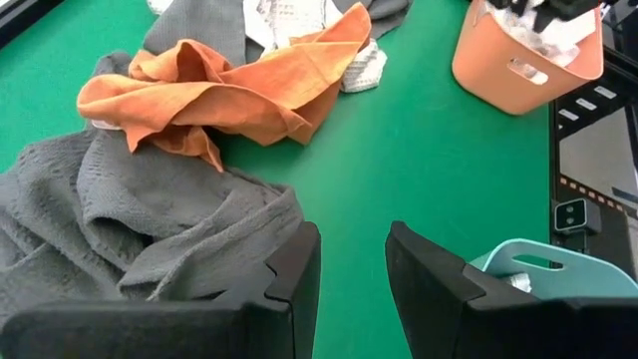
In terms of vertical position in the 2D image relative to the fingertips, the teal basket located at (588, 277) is further down.
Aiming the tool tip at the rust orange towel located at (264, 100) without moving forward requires 0.062 metres left and 0.026 metres up.
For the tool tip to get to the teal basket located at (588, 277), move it 0.256 metres right, 0.143 metres down and 0.172 metres forward.
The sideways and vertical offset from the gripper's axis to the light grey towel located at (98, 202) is 0.175 metres left and 0.039 metres down.
